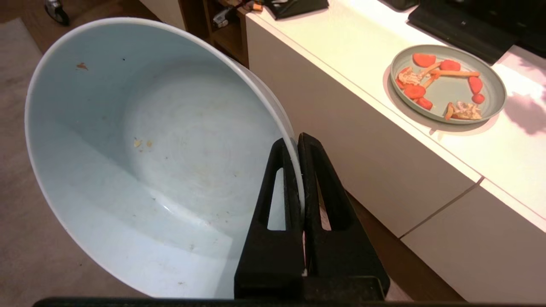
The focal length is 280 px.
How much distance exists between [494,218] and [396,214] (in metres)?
0.205

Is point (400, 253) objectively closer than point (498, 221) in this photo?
No

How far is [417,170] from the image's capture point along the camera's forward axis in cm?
49.3

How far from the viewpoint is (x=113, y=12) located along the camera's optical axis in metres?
1.404

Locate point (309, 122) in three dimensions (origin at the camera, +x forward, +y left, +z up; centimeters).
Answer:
(68.9, -9.0, 8.7)

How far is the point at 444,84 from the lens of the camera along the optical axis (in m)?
0.513

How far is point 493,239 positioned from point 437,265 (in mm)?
184

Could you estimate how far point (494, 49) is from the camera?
55.1 centimetres

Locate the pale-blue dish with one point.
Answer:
(149, 162)

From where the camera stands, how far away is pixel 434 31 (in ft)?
1.936

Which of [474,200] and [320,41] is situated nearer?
[474,200]

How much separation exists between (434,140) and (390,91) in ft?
0.387

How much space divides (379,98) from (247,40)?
15.08 inches

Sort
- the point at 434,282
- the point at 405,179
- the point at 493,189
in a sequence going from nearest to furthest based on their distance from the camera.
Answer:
the point at 493,189 < the point at 405,179 < the point at 434,282

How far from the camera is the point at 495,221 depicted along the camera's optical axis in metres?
0.424

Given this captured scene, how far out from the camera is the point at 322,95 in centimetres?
59.0

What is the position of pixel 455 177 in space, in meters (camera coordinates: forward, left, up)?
(0.437, -0.291, -0.032)

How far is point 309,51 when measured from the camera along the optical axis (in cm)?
57.1
